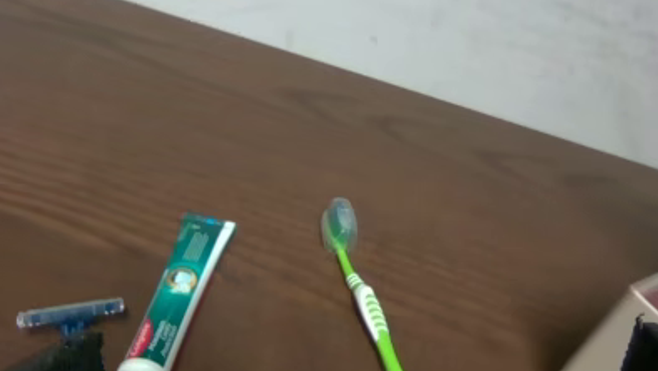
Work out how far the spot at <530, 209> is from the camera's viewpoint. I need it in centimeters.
48.0
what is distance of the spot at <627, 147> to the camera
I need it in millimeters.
631
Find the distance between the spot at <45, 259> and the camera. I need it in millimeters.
300
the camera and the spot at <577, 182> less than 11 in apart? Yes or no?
no
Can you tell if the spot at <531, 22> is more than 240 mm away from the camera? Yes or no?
yes
